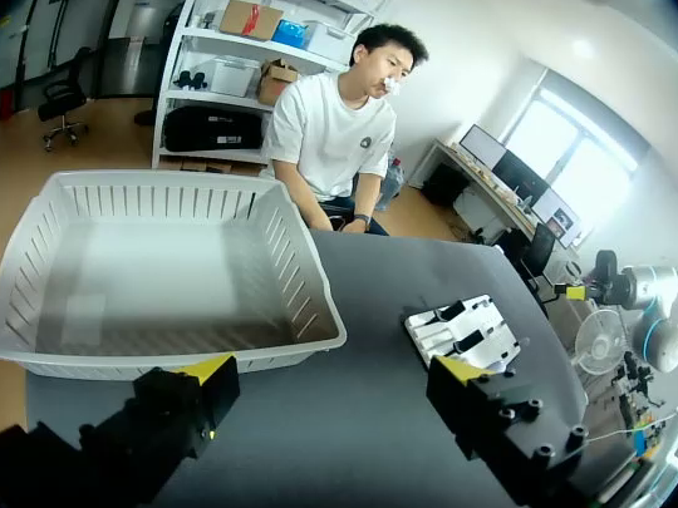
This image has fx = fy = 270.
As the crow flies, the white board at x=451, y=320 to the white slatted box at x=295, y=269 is 29.0 cm.
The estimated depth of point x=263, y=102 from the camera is 139.7 cm.
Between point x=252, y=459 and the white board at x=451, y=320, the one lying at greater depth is the white board at x=451, y=320.
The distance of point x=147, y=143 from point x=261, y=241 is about 214.4 cm.
